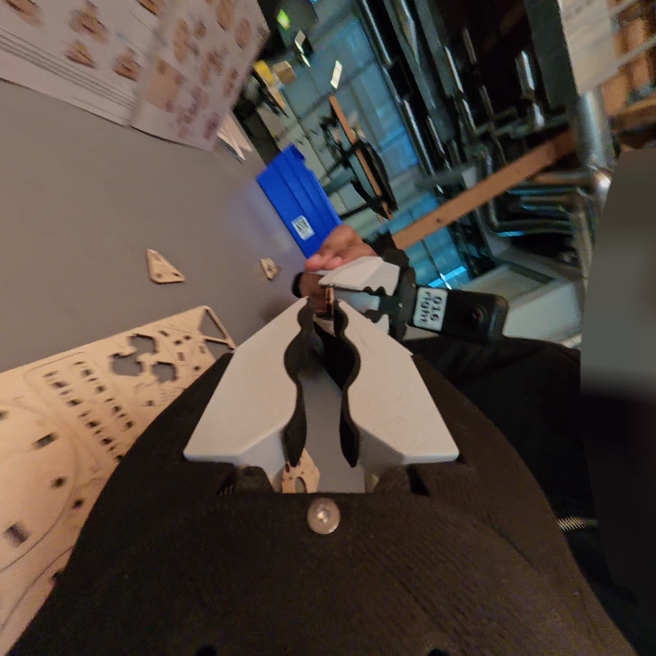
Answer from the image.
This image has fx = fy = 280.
Input: Please identify which of the spot at pixel (140,404) and the spot at pixel (234,291) is nearest the camera.
Output: The spot at pixel (140,404)
Input: The spot at pixel (70,238) vs the spot at pixel (197,63), which is nearer the lens?
Output: The spot at pixel (70,238)
Input: Depth estimate for the spot at pixel (397,68), please. A rough figure will do. Write numbers in words.
Output: One hundred ninety-six inches
Input: Which is further into the scene, the spot at pixel (511,197) or the spot at pixel (130,278)?
Output: The spot at pixel (511,197)
Input: Please determine how far apart the spot at pixel (140,404) and the spot at pixel (511,197) are. A rough figure will do. Write numbers in words.
Output: One hundred eighty-one inches
Input: Calculate the distance from the spot at pixel (130,278) to the spot at pixel (234,291). A rough figure will do. Write numbers in words.
Output: Four inches
